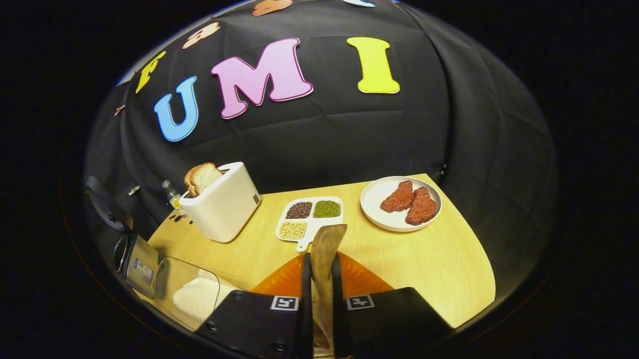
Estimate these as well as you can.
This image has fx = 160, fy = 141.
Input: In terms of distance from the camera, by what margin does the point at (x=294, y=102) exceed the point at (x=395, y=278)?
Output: ~258 mm
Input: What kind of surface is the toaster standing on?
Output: A light wood-coloured table
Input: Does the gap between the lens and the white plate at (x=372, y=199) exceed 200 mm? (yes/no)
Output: Yes
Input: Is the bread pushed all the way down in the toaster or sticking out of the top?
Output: The bread is sticking out of the top.
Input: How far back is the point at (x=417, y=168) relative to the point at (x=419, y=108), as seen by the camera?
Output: ~133 mm
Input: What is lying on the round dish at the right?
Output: Two reddish-brown pieces that look like meat are lying on it.
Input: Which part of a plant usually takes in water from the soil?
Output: The roots
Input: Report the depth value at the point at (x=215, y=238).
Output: ~336 mm
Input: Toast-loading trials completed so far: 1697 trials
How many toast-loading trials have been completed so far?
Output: 1697 trials have been completed so far.
